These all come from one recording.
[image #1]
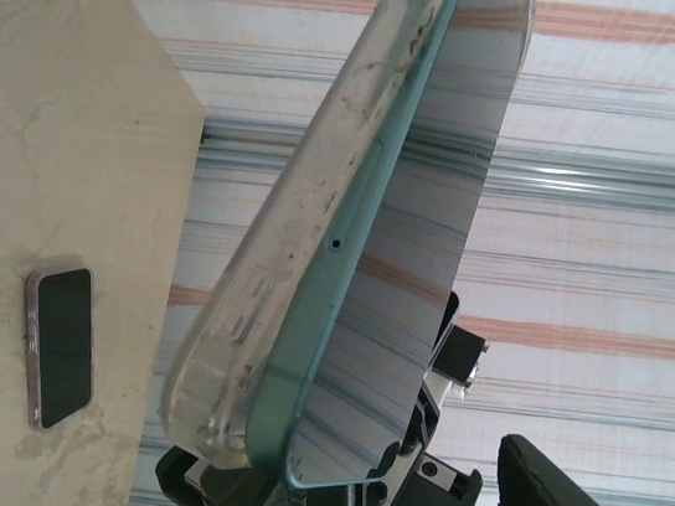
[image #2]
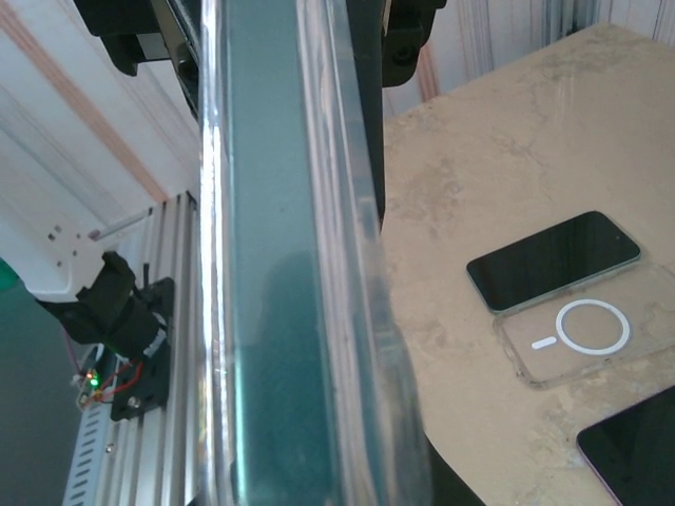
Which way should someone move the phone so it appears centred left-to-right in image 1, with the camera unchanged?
right
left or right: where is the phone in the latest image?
right
